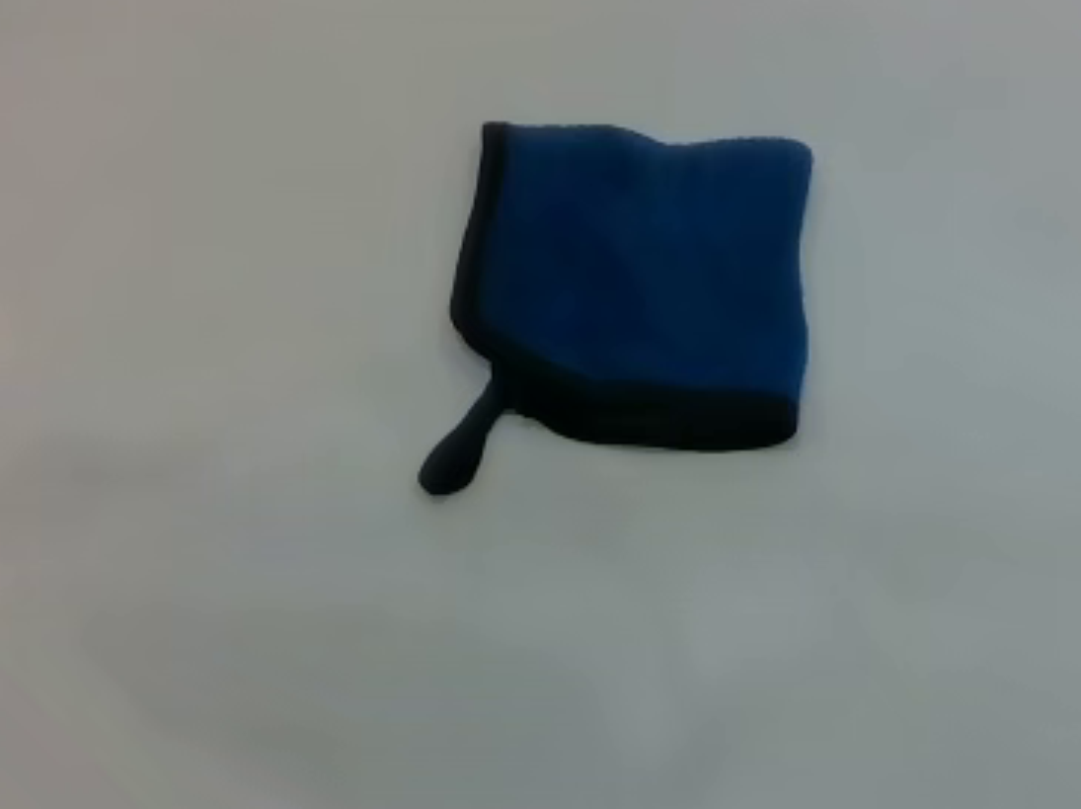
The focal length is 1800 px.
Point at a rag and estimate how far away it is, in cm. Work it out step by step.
Pixel: (650, 283)
Opposite edges: (450, 309), (805, 319)
Size in the image = √((805 − 450)² + (319 − 309)²) = 355 px
Real size ≈ 11.4 cm
Distance = focal length × real size / size in the image = 1800 × 11.4 / 355 = 57.8 cm
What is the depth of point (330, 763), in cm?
50.8
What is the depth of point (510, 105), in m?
0.633
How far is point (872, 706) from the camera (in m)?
0.518
